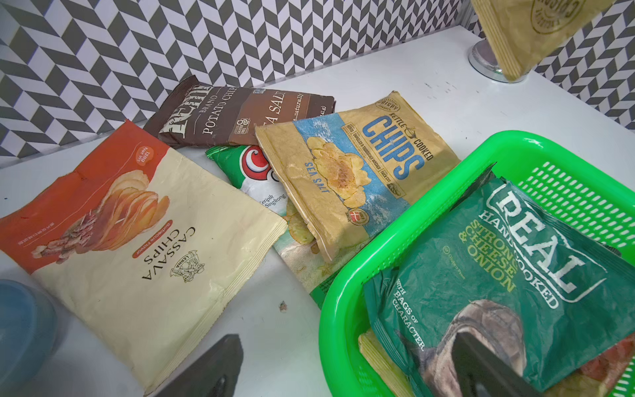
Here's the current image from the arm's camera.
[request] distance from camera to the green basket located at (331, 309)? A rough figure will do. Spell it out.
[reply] eighteen centimetres
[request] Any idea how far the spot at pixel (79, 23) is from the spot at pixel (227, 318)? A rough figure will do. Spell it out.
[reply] thirty-nine centimetres
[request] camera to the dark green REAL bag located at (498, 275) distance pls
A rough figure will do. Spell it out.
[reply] twenty-three centimetres
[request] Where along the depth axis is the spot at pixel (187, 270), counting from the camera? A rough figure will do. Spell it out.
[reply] twenty-three centimetres
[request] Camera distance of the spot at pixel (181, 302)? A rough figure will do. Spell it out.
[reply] twenty-two centimetres
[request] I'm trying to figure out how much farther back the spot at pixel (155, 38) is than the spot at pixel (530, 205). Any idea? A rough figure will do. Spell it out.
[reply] eight centimetres
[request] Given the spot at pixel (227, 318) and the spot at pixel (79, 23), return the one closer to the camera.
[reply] the spot at pixel (227, 318)
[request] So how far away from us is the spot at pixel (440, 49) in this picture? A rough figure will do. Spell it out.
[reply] fifty-nine centimetres
